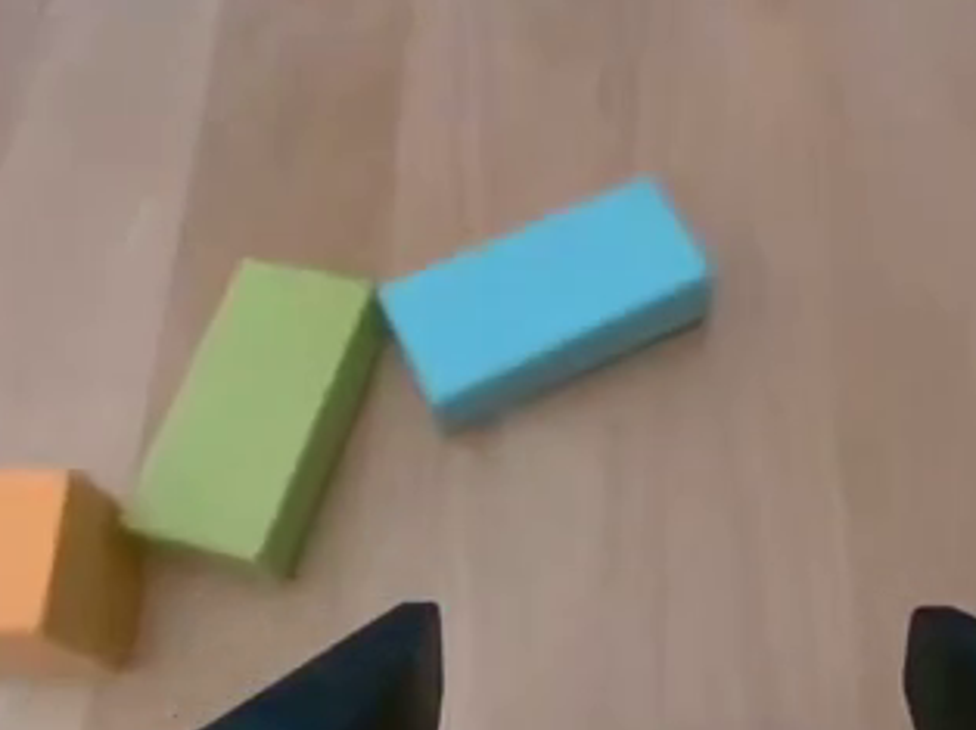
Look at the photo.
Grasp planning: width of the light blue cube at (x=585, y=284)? Around 3.1 centimeters.
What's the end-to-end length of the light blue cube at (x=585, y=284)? Around 6.0 centimeters.
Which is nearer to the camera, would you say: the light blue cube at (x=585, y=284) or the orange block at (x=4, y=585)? The orange block.
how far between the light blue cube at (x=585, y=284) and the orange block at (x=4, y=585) Around 11.4 centimeters.
